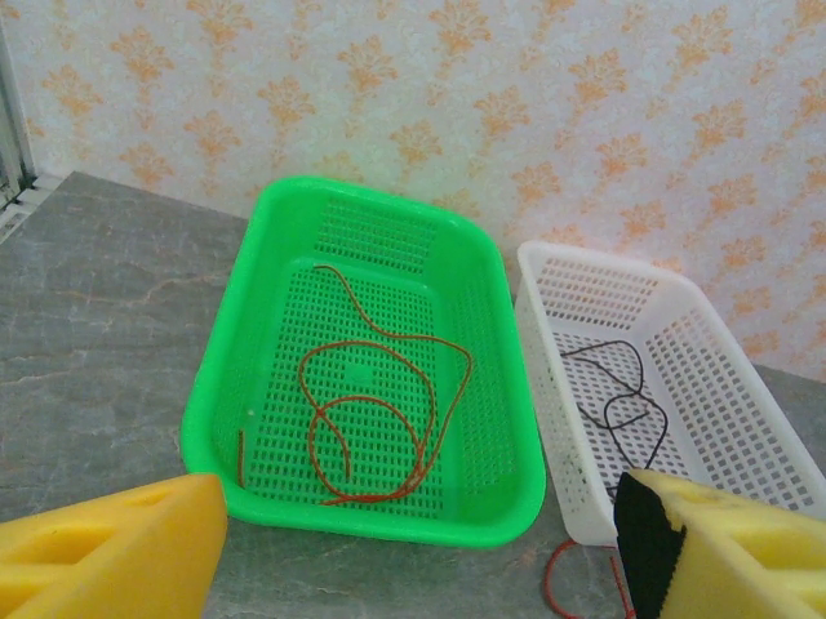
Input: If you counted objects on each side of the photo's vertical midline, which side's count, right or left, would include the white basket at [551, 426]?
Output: right
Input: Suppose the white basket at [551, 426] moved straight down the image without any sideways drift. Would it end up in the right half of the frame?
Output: yes
